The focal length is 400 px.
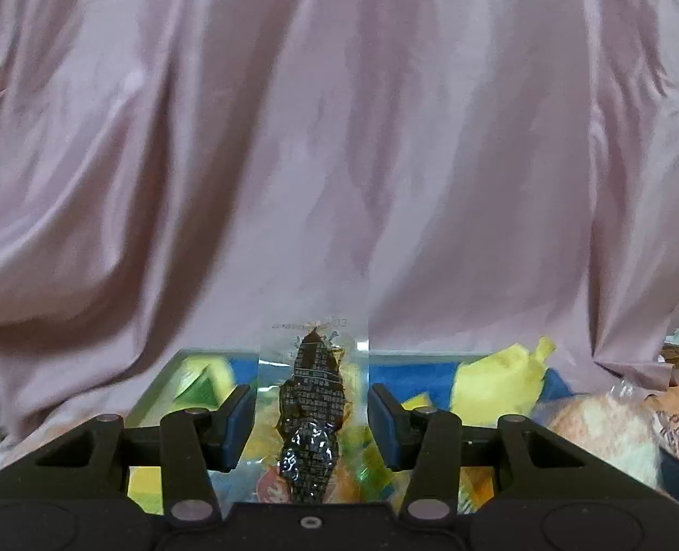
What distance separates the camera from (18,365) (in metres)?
0.297

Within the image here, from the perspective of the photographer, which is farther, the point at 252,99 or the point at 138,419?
the point at 252,99

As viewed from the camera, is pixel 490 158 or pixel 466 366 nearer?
pixel 466 366

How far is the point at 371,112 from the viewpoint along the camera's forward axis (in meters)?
0.428

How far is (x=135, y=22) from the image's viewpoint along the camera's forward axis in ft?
1.121

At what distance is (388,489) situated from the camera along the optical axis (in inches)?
6.54

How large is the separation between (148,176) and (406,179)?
26.4 centimetres

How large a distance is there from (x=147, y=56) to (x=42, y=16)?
15.2cm

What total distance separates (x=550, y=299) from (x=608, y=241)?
12.8 cm

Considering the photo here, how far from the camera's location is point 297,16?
426 mm

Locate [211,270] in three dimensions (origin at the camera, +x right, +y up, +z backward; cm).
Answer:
(-15.3, 0.6, -47.1)

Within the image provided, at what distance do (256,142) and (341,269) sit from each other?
18.5 cm

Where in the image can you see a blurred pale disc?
(601,438)

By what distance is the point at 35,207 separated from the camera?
0.971 feet

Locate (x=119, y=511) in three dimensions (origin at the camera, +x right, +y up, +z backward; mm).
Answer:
(-36, -38, -50)

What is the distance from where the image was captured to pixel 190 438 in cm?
8.3

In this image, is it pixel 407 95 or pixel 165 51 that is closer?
pixel 165 51

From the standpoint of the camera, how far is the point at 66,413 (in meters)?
0.303
